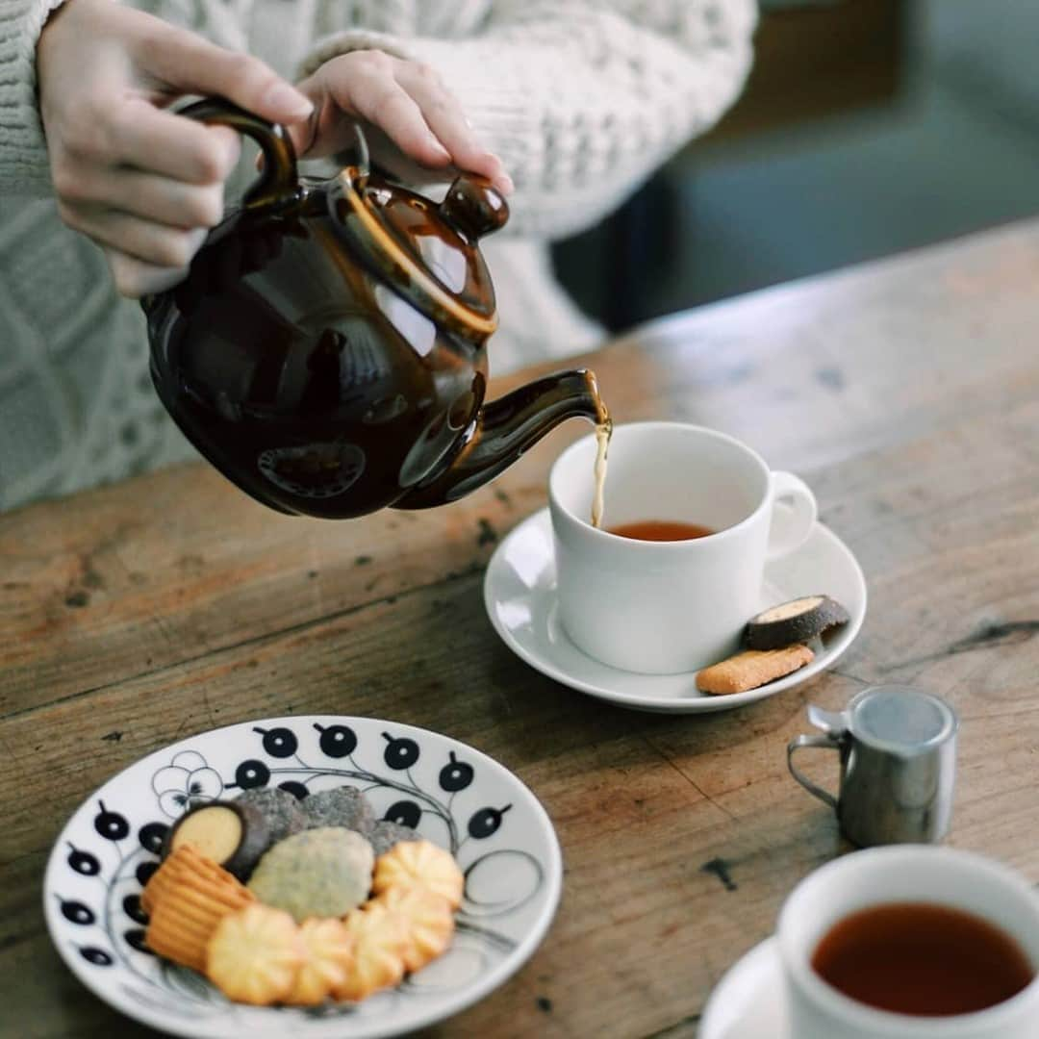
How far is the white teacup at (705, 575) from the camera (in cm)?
83.4
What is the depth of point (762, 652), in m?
0.81
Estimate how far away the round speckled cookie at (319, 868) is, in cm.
64.7
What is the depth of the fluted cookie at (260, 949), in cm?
60.3
